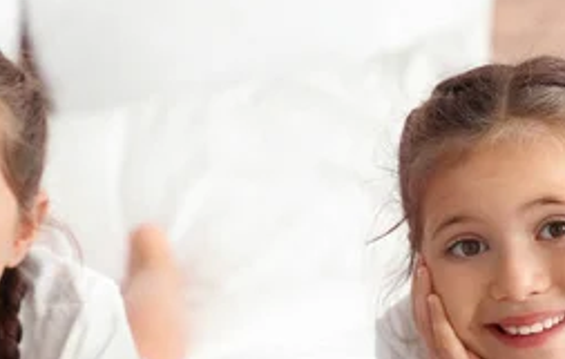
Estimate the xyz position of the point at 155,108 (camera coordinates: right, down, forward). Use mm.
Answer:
(-177, -99, 2390)

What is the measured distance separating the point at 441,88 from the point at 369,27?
1.14 m

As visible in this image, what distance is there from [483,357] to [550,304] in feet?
0.24

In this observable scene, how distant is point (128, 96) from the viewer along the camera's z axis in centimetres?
255

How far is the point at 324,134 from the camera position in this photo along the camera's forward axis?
7.53 feet

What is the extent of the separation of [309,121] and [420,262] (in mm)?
948

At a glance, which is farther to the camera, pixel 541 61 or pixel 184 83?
pixel 184 83

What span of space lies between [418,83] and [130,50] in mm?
448

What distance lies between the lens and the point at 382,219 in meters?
2.22

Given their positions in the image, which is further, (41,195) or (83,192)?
(83,192)

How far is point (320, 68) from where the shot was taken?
2.48 m

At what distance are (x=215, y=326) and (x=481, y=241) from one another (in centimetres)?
82

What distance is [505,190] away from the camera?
132 cm

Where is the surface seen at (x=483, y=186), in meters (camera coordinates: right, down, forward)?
(0.15, 0.01, 1.32)

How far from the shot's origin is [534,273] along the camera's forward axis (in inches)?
51.6

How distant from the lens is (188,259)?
2.21m

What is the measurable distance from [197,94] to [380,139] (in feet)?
0.95

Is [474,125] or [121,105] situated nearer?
[474,125]

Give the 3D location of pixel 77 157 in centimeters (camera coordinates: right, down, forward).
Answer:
(-28, -3, 231)

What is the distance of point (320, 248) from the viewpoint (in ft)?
7.18

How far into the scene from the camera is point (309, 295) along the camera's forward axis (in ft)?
7.03
